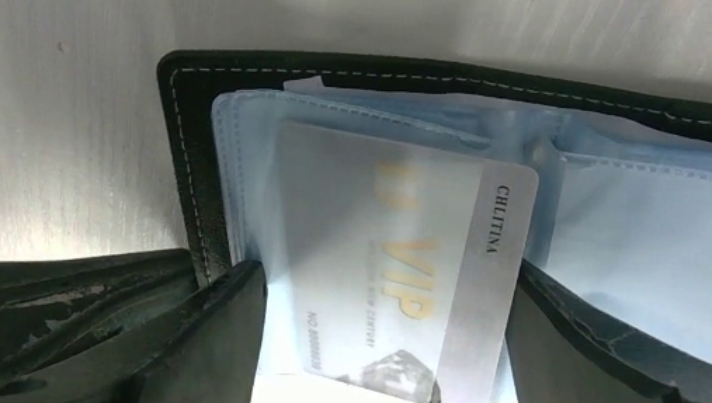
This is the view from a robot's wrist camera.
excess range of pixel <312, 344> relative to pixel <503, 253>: 4 centimeters
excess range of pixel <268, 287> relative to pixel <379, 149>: 3 centimeters
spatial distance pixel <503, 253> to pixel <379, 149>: 3 centimeters
